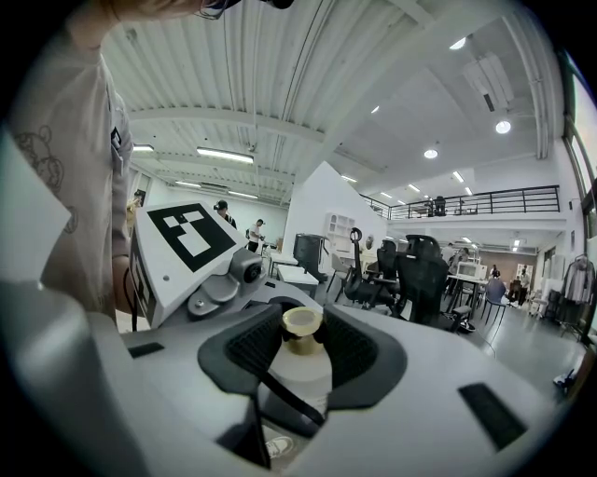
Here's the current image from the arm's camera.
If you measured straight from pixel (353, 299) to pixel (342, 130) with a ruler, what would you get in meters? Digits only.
2.02
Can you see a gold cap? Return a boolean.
true
